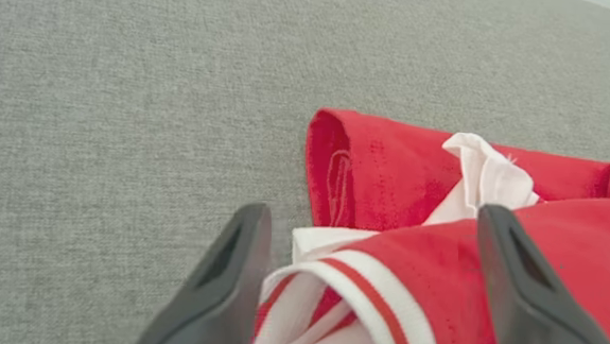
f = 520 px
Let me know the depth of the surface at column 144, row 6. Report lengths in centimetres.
Approx. 24.5 centimetres
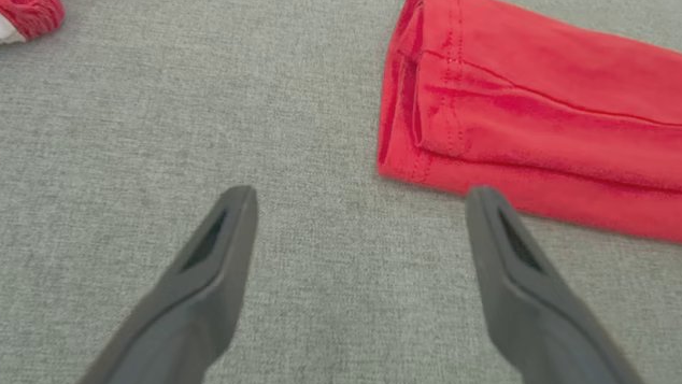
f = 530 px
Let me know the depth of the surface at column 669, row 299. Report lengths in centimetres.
Approx. 20.2 centimetres
